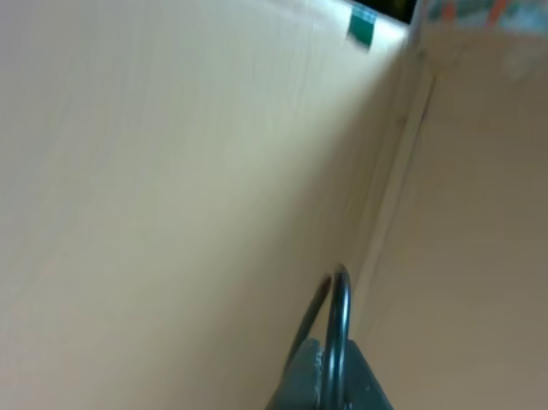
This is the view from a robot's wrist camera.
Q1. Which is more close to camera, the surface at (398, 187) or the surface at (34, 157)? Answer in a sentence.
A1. The surface at (34, 157) is closest.

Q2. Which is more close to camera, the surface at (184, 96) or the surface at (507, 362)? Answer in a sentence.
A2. The surface at (184, 96) is closest.

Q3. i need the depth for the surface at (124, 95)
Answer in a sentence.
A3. I'd estimate 43.3 cm.

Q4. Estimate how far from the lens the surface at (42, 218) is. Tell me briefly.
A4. Somewhere near 43.3 cm.

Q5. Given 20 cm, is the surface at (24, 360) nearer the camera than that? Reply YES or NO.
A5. NO.

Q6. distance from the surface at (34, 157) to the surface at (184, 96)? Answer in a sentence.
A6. It comes to 15.0 cm.

